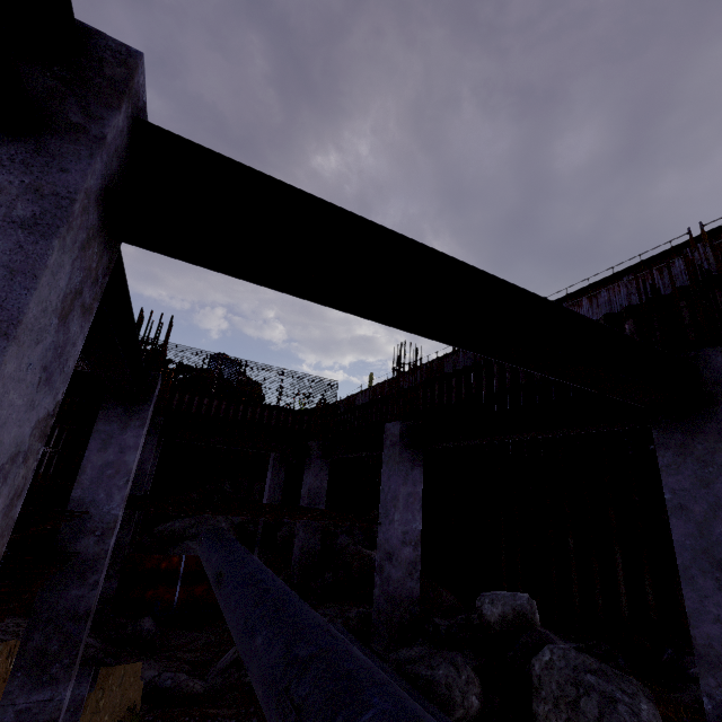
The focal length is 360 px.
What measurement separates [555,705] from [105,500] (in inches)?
240

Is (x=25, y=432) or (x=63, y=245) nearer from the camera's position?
(x=63, y=245)

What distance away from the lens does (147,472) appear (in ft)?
30.6

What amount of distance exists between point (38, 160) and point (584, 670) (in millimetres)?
6381

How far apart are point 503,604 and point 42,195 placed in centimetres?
719

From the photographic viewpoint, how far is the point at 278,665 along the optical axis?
2.49 meters

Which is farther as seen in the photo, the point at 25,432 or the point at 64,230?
the point at 25,432

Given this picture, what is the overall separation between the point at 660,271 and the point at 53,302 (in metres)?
13.4

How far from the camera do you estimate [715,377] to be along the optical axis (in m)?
3.08

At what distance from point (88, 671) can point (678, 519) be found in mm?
11278

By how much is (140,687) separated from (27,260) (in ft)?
77.1

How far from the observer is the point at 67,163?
1125 millimetres

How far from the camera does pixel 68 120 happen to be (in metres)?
1.16

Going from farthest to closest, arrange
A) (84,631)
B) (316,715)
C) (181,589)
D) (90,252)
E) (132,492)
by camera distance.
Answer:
1. (181,589)
2. (132,492)
3. (84,631)
4. (316,715)
5. (90,252)

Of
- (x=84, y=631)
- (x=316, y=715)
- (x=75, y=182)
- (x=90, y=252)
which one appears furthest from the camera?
(x=84, y=631)

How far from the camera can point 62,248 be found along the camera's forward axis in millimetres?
1098

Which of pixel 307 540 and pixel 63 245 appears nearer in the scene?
pixel 63 245

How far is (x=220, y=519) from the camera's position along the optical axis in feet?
53.6

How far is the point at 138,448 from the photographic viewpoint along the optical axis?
17.0 feet

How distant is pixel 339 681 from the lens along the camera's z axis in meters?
2.04

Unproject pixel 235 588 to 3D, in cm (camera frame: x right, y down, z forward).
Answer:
(-143, 259, 412)

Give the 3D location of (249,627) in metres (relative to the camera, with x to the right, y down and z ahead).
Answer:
(-0.98, 2.36, 3.19)

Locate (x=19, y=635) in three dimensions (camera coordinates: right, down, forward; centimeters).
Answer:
(-650, 523, 688)
